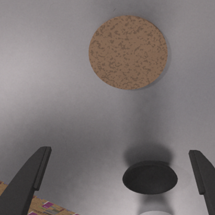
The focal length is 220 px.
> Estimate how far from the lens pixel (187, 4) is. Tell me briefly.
Around 8.1 inches.
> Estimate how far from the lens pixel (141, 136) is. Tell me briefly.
Around 13.1 inches.
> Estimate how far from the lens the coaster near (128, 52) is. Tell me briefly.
Around 9.5 inches.
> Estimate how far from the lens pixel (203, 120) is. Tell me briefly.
Around 11.8 inches.
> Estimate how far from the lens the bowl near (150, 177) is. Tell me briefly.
Around 15.6 inches.
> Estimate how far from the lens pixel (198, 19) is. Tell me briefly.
Around 8.4 inches.
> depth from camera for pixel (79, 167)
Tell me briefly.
Looks like 15.9 inches.
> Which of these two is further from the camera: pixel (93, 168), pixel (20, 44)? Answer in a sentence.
Pixel (93, 168) sits farther back.
